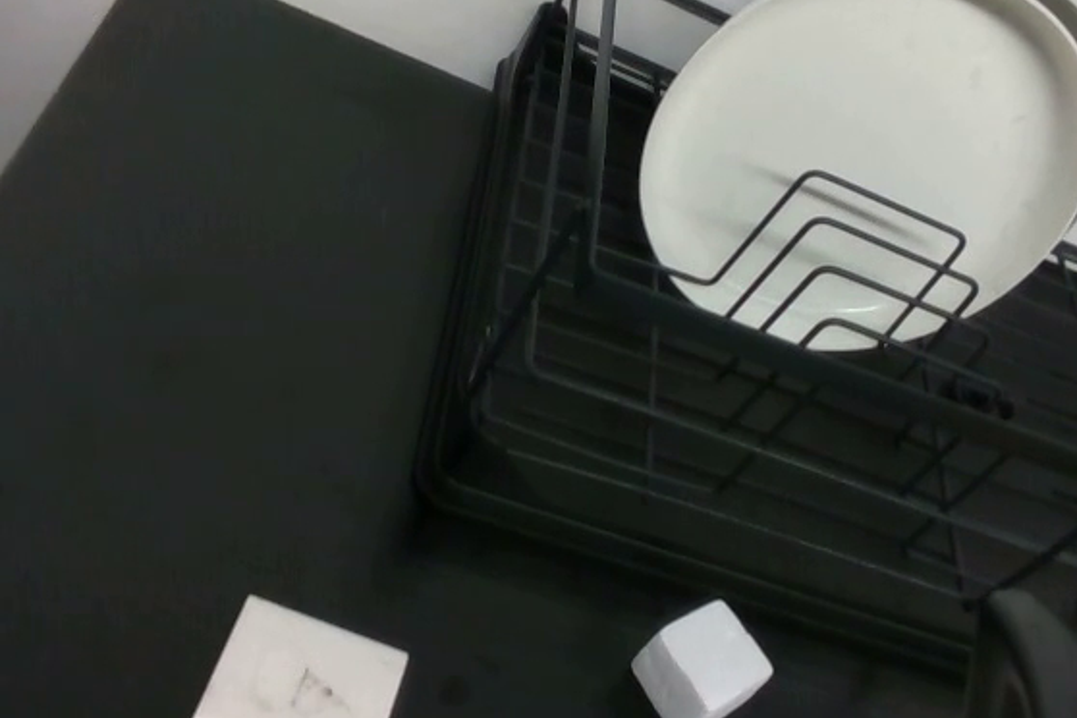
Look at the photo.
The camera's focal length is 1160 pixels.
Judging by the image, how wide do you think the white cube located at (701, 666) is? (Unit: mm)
roughly 44 mm
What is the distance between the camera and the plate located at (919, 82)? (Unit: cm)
roughly 50.2 cm
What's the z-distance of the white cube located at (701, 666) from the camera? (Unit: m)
roughly 0.429 m
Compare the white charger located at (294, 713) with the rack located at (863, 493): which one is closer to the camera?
the white charger
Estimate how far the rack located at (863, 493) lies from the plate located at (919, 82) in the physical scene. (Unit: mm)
roughly 180 mm
